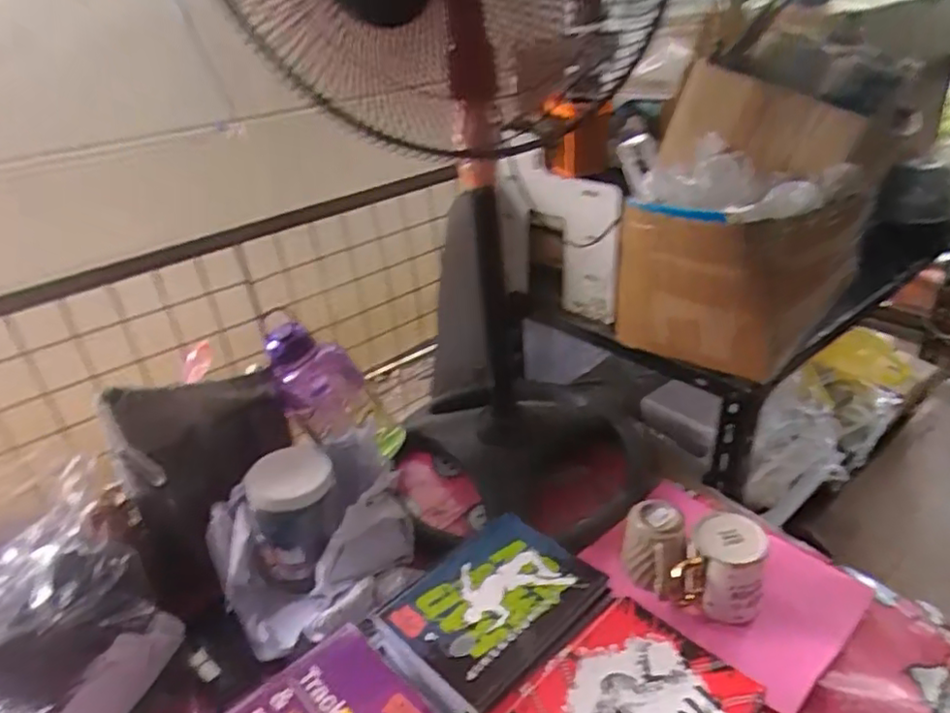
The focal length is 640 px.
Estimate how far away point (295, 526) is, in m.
0.744
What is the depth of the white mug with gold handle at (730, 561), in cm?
72.2
